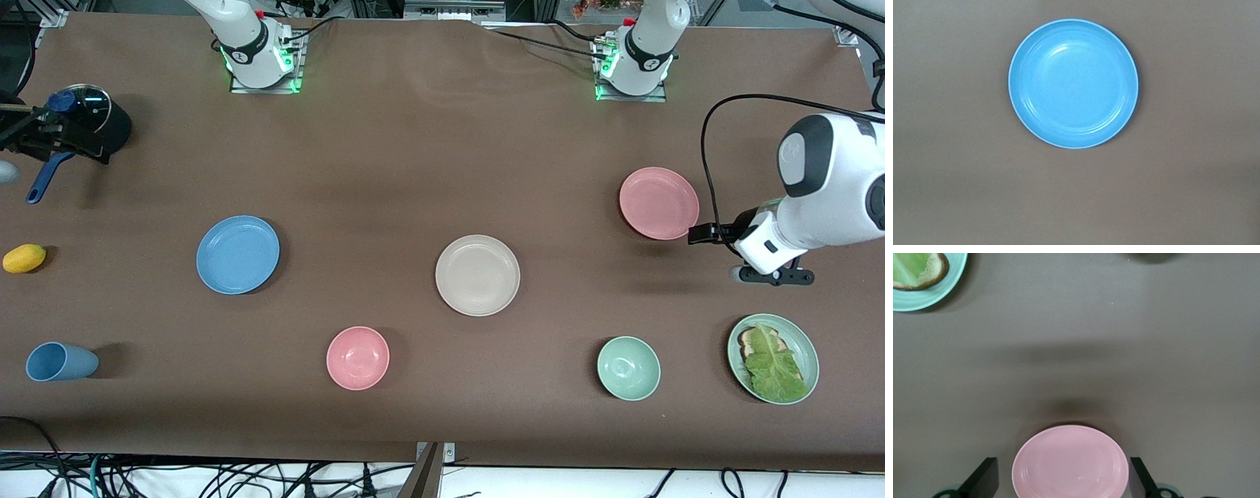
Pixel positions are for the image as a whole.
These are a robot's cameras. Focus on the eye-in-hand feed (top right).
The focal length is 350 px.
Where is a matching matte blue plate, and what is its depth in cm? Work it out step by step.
Location: (1073, 83)
Opposite edges: (1007, 84), (1138, 84)
Size in the image = 1138 − 1007 = 131 px
Real size ≈ 20.2 cm
Depth = focal length × real size / size in the image = 350 × 20.2 / 131 = 54.0 cm
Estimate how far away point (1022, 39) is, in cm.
54.1
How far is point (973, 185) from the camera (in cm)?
60.4
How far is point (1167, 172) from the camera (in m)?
0.60
